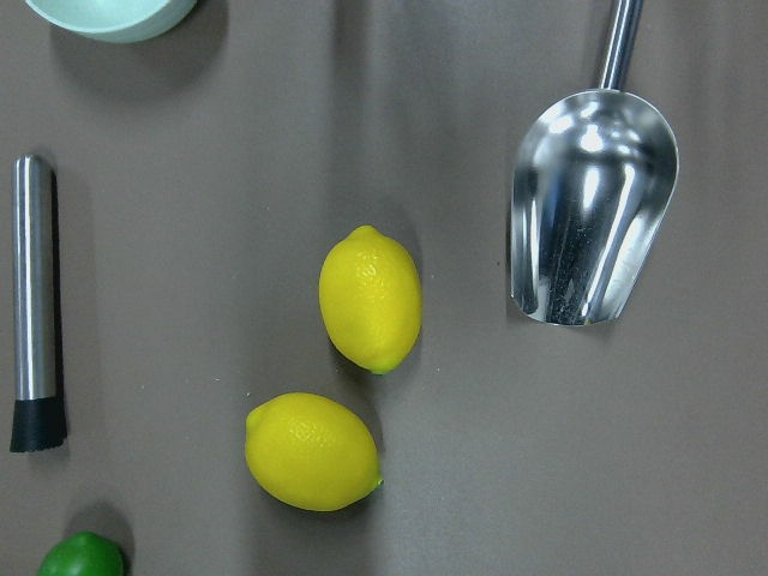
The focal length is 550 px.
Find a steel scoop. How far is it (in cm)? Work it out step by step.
Position in the image: (595, 173)
Opposite edges: (526, 135), (671, 193)
Size in the image = sqrt((671 - 526)^2 + (193 - 135)^2) = 156 px
True size: about 9.4 cm
Distance from the camera = focal length * true size / size in the image = 550 * 9.4 / 156 = 33.1 cm
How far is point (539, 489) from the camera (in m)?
0.37
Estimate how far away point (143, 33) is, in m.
0.36
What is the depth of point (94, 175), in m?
0.41
